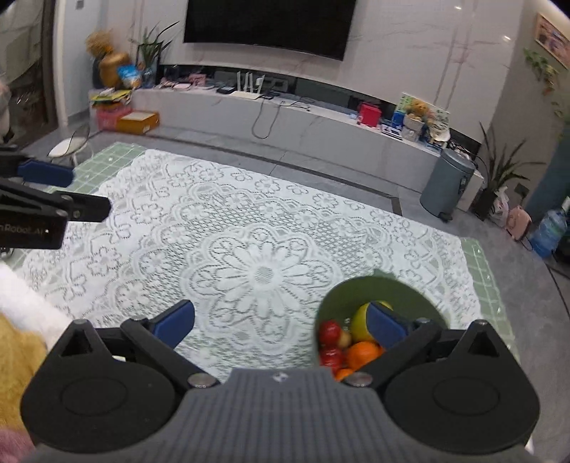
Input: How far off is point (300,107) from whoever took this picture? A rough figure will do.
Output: roughly 1644 millimetres
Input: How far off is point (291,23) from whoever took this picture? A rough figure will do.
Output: roughly 1341 millimetres
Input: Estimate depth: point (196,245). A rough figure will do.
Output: roughly 449 millimetres
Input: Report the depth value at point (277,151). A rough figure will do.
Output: roughly 1773 millimetres
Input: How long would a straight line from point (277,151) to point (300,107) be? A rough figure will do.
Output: roughly 351 millimetres
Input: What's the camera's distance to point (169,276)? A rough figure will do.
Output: roughly 390 millimetres
